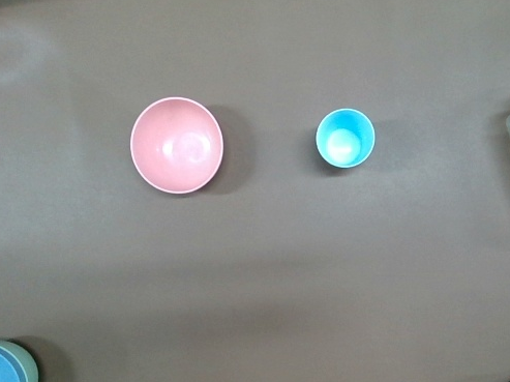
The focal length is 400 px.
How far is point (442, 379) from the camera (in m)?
0.63
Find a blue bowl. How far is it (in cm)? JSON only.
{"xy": [345, 134], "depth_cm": 59.7}
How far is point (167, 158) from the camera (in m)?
0.61
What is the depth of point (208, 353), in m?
0.65
